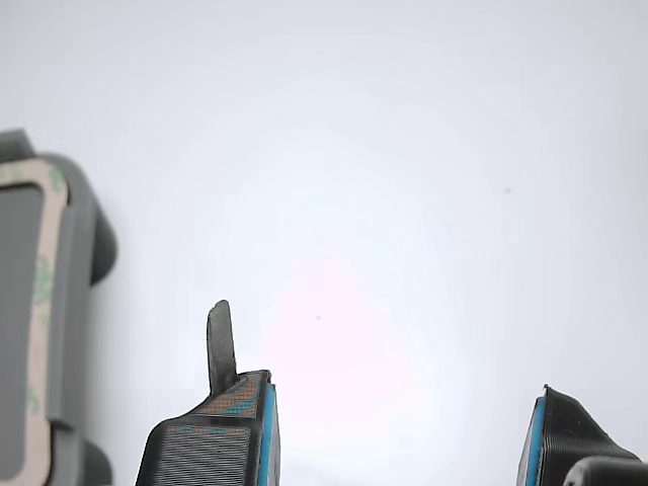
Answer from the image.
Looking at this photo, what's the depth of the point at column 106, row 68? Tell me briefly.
In camera coordinates, the point at column 106, row 68 has a depth of 39.1 cm.
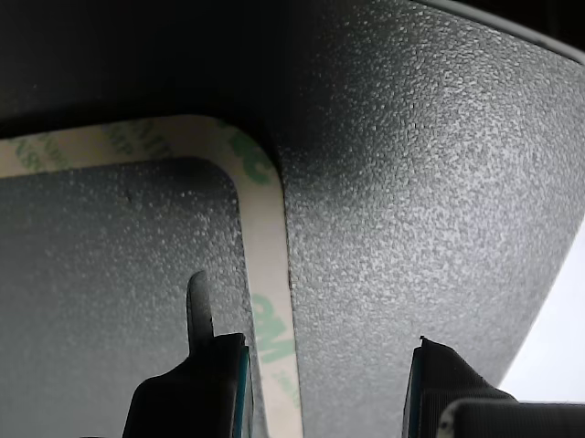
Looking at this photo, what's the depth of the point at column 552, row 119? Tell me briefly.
In camera coordinates, the point at column 552, row 119 has a depth of 15.0 cm.
